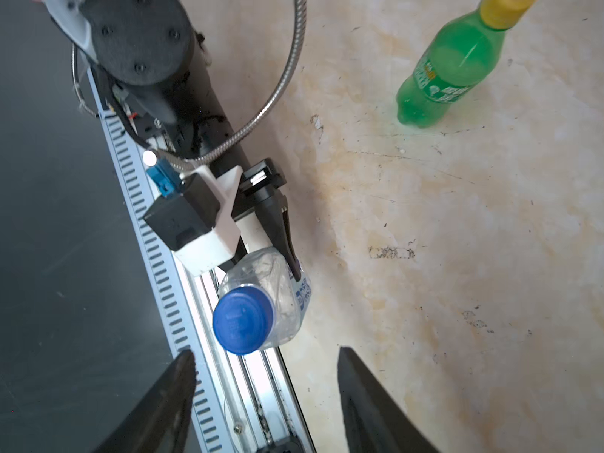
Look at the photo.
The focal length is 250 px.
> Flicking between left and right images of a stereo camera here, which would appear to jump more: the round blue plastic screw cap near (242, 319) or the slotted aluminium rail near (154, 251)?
The round blue plastic screw cap.
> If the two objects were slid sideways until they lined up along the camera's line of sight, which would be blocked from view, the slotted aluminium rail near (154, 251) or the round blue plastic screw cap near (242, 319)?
The slotted aluminium rail.
